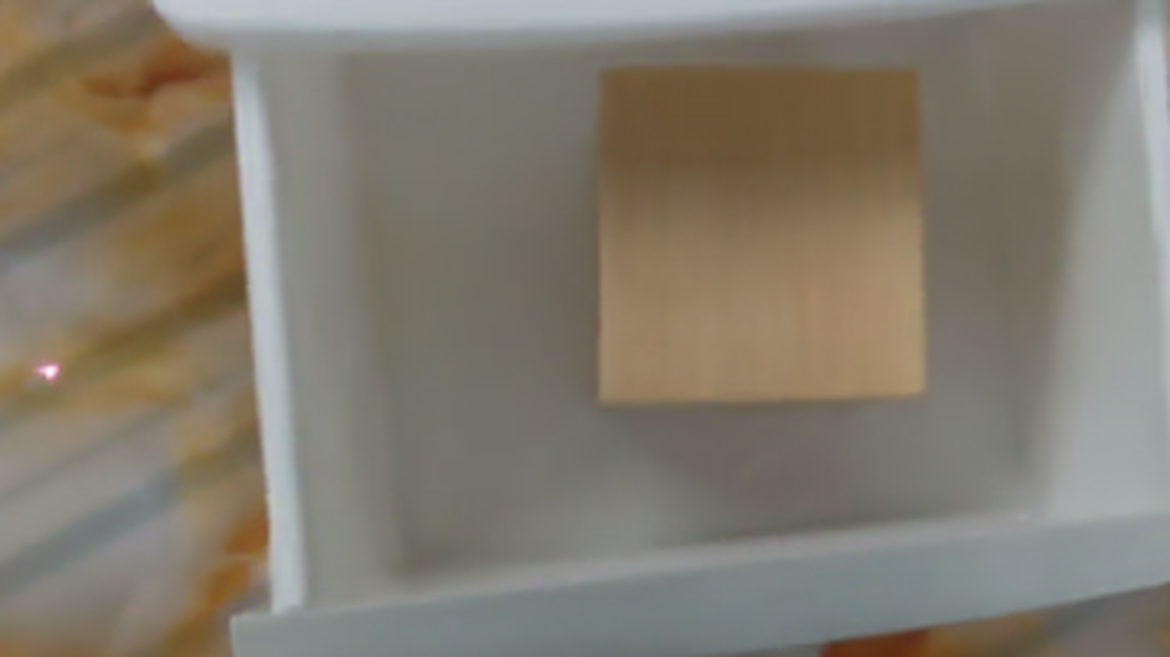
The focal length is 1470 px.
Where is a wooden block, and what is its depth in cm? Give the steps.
Position in the image: (759, 191)
Edge pixels: (761, 70), (761, 400)
Size in pixels = 400 − 70 = 330 px
Real size ≈ 6.1 cm
Distance from the camera = focal length × real size / size in pixels = 1470 × 6.1 / 330 = 27.2 cm
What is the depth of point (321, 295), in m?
0.267
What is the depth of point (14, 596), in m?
0.408
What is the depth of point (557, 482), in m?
0.325
